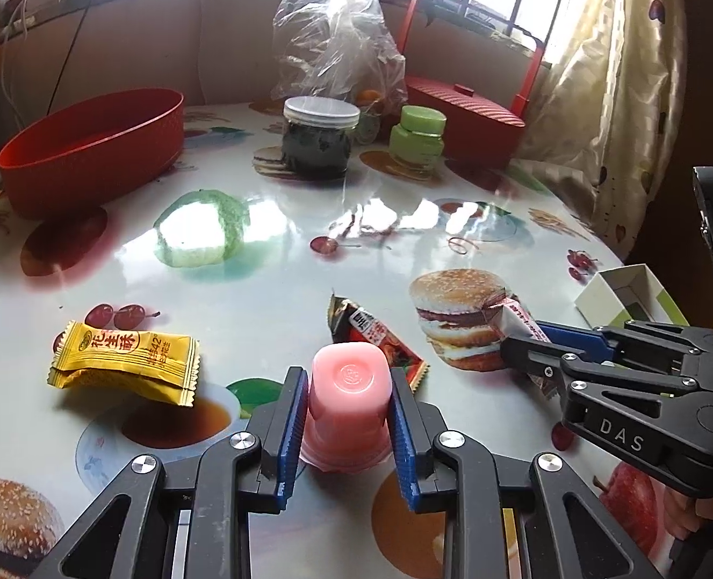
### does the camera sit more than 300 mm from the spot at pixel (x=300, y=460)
No

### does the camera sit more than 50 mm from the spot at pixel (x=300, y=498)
Yes

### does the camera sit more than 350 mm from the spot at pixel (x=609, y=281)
No

